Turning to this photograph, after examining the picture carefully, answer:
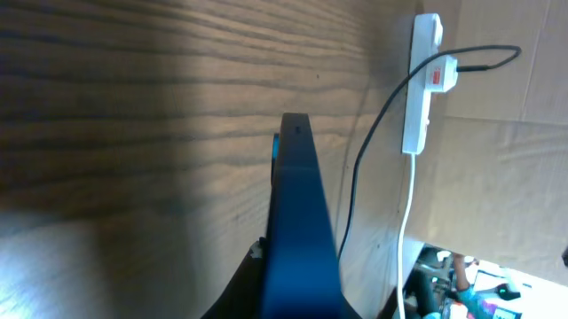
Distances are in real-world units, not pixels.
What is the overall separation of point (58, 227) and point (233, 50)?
0.109m

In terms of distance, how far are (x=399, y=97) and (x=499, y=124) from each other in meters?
0.489

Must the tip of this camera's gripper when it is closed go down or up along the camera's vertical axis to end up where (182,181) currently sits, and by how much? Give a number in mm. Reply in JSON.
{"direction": "up", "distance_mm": 24}

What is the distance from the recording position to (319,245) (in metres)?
0.062

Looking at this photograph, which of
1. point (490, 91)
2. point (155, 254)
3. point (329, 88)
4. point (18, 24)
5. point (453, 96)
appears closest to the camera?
point (18, 24)

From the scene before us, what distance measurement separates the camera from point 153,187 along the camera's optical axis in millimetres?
126

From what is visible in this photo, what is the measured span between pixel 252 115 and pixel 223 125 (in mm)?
24

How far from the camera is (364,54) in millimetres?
290

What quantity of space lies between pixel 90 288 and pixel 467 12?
904mm

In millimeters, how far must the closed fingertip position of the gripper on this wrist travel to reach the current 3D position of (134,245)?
70

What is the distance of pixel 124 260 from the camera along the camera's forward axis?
0.120m

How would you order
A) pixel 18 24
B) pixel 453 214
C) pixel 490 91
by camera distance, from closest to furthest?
pixel 18 24 < pixel 490 91 < pixel 453 214

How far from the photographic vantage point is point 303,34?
199mm

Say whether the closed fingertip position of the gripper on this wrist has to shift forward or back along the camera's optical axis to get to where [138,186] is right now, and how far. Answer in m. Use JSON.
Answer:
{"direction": "forward", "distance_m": 0.025}

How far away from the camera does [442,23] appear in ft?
1.902

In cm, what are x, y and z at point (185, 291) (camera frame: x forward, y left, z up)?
(15.0, 5.2, -6.9)

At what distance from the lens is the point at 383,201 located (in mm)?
430

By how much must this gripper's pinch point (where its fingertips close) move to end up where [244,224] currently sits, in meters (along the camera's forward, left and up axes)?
(0.085, 0.025, -0.007)

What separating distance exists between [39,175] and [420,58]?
450 mm

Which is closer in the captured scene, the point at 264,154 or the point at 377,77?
the point at 264,154

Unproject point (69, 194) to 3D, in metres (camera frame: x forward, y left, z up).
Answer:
(0.100, 0.076, -0.012)

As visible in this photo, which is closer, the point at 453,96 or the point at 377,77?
the point at 377,77

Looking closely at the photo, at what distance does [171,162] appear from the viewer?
0.131m

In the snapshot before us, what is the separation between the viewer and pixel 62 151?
9.7cm

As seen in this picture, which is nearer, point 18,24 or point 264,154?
point 18,24

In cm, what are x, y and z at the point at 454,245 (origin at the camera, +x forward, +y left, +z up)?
(85.6, -50.4, -25.8)

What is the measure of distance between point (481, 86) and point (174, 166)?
32.86 inches
